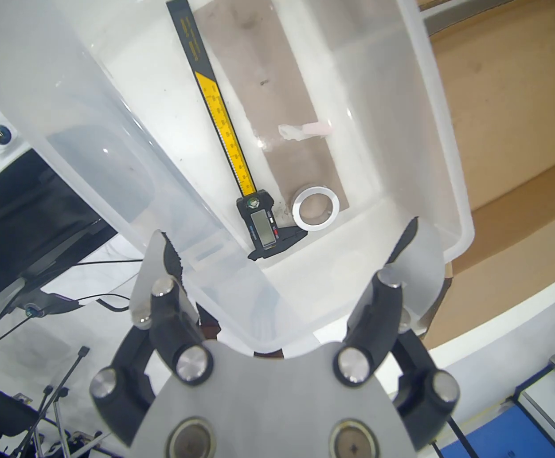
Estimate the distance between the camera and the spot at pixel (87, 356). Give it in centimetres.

About 118.8 centimetres.

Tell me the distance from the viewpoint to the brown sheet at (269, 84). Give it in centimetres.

Approximately 17.4 centimetres.

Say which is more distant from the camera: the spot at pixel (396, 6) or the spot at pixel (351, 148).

The spot at pixel (351, 148) is farther.

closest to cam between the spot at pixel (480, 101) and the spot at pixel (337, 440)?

The spot at pixel (337, 440), it seems.

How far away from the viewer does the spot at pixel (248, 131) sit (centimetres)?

That's 19.0 centimetres.

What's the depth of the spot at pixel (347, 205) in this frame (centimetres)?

About 23.5 centimetres from the camera.

